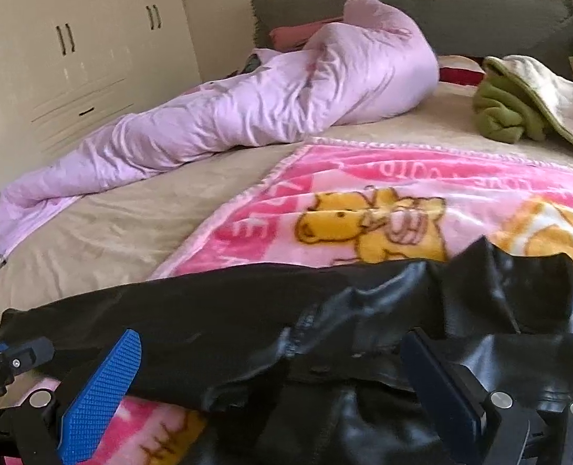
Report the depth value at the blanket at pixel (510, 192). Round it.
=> About 42 centimeters
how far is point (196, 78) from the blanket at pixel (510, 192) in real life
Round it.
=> About 270 centimeters
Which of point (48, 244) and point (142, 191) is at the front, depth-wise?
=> Point (48, 244)
